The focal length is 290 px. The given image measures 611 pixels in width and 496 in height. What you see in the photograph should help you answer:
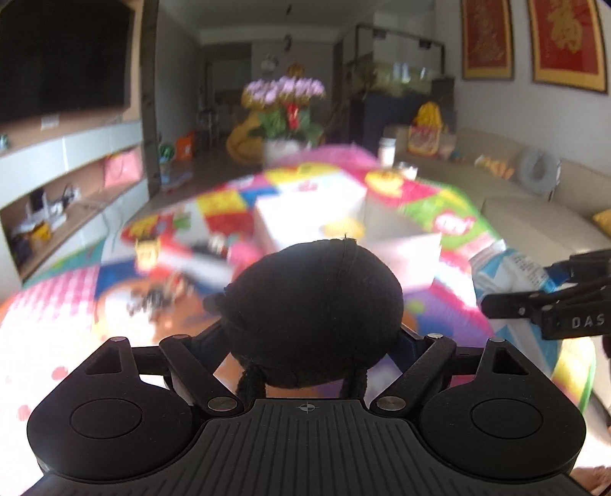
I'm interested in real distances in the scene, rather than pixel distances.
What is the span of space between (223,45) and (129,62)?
3773 mm

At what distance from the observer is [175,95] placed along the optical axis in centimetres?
352.6

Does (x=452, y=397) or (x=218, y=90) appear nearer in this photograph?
(x=452, y=397)

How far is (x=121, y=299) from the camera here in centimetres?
30.0

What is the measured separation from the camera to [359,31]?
2.06 metres

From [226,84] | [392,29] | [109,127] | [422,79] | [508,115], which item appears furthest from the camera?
[226,84]

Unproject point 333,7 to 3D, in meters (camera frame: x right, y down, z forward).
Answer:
(0.443, -3.893, 3.302)

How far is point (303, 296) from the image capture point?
107 millimetres

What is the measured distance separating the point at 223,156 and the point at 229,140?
2.10 meters

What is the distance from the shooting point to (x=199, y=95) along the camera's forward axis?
4995 millimetres

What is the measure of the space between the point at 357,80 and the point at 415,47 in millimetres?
982

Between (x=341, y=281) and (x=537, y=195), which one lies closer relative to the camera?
(x=341, y=281)

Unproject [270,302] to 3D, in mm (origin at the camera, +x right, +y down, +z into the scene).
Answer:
(-13, 19, 108)

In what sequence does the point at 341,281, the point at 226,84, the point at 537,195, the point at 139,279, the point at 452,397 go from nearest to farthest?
the point at 452,397 → the point at 341,281 → the point at 139,279 → the point at 537,195 → the point at 226,84

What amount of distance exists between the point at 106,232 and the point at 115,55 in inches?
54.64

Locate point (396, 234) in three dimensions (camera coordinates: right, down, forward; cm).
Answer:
(13.3, -2.6, 40.6)

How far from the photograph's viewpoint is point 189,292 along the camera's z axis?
325 mm

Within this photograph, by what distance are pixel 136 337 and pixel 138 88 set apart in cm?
246.8

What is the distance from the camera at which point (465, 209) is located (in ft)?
2.09

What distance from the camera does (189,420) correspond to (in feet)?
0.17

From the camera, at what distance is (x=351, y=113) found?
98.70 inches

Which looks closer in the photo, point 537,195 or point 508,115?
point 537,195

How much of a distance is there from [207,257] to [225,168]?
3.15 metres
